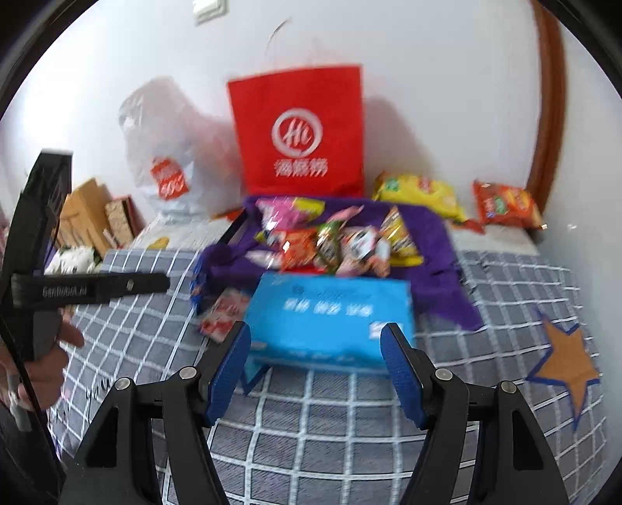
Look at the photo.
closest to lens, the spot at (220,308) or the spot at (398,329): The spot at (398,329).
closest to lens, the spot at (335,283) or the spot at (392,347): The spot at (392,347).
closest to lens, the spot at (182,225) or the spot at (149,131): The spot at (149,131).
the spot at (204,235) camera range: 42.5cm.
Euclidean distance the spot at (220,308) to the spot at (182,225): 30.0cm.
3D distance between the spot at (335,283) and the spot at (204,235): 31.1cm.
